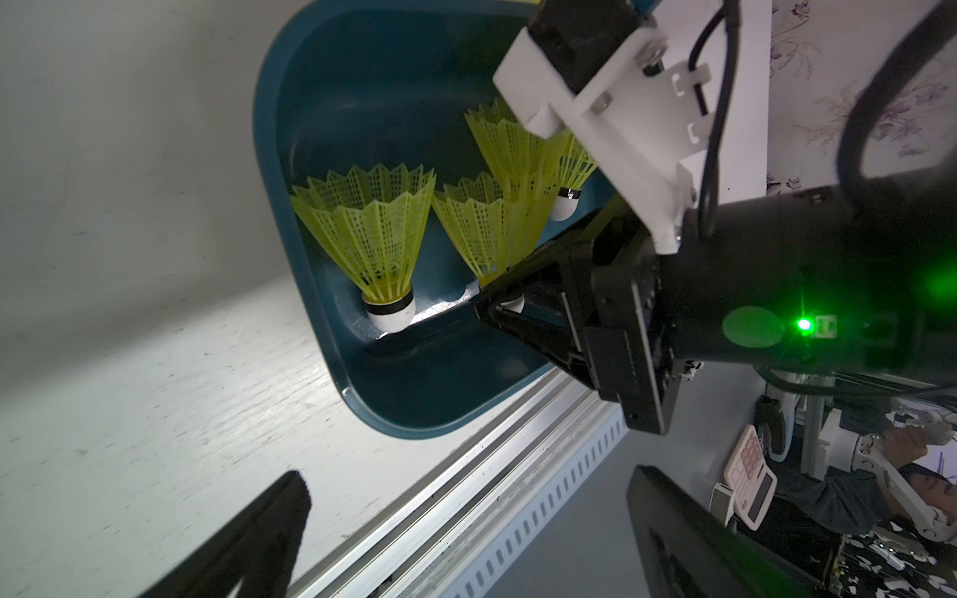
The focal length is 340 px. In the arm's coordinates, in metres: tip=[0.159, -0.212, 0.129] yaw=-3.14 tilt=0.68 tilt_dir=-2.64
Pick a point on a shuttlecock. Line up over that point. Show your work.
Shuttlecock: pixel (486, 233)
Where the gripper would land: (359, 366)
Gap right in the image ≈ 0.055 m
Gap up in the image ≈ 0.066 m
Image right, in the arm's axes = (cos(yaw), sin(yaw)) = (cos(-3.14), sin(-3.14)) = (-1.000, -0.002)
Image up, in the arm's axes = (-sin(yaw), cos(yaw)) = (0.002, -1.000)
Move = gap right × image right + gap up × image up = 0.055 × (-1.000, -0.002) + 0.066 × (0.002, -1.000) = (-0.055, -0.066) m
Goal = tip + move = (0.159, -0.212) + (-0.055, -0.066) = (0.104, -0.278) m
Distance to move = √((-0.055)² + (-0.066)²) = 0.086 m
Lined up before moving (within 0.02 m)? 0.086 ≥ 0.02, so no
